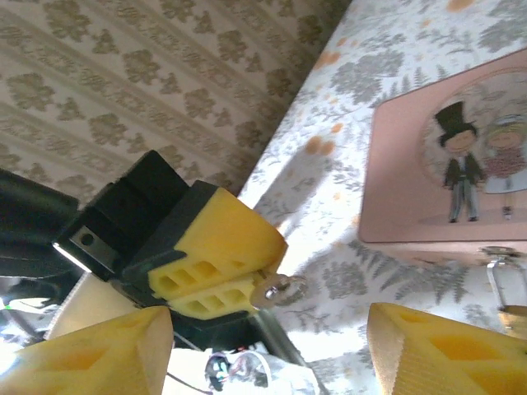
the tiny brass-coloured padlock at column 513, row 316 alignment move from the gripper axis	right 20 cm, then down 13 cm
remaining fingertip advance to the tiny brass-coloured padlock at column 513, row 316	12 cm
